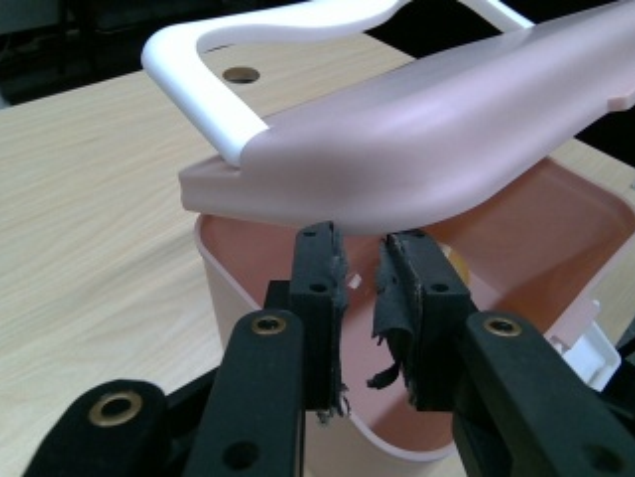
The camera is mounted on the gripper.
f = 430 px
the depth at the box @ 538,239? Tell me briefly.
The distance from the camera to the box @ 538,239 is 12.0 inches.

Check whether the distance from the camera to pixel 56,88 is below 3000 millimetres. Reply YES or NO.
YES

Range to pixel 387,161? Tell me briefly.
Pixel 387,161 has a depth from the camera of 3.6 inches.

